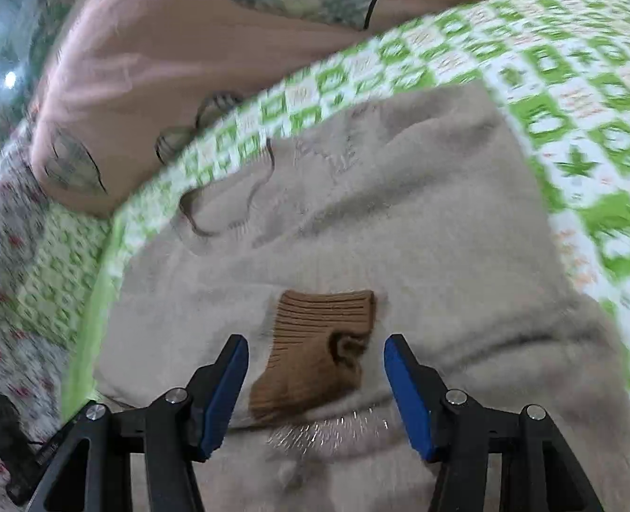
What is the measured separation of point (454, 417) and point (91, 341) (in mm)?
617

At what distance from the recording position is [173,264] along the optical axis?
30.6 cm

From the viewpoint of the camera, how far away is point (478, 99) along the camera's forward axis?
0.521 feet

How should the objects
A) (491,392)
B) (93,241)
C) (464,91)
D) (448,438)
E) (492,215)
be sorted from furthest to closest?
1. (93,241)
2. (464,91)
3. (492,215)
4. (491,392)
5. (448,438)

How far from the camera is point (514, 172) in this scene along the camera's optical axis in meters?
0.12

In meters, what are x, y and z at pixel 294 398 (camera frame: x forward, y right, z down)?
(0.139, -0.011, 0.074)

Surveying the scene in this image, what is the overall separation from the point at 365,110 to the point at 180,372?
257mm

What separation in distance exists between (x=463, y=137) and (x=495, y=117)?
2.8cm

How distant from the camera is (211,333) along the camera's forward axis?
0.694 ft

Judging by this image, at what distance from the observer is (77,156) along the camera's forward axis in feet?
1.43

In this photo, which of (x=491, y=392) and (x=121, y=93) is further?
(x=121, y=93)

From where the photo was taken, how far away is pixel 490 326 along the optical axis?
104mm

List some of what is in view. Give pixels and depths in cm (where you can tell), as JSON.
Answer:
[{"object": "beige knit sweater", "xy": [365, 218], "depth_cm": 18.7}, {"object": "green-checked bedsheet", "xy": [601, 143]}]

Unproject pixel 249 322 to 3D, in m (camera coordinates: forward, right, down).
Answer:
(0.195, -0.045, 0.046)

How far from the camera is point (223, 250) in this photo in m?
0.26

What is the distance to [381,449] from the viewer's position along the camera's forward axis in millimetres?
114

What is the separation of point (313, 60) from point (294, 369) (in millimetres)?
372

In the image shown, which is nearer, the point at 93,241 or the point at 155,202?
the point at 155,202
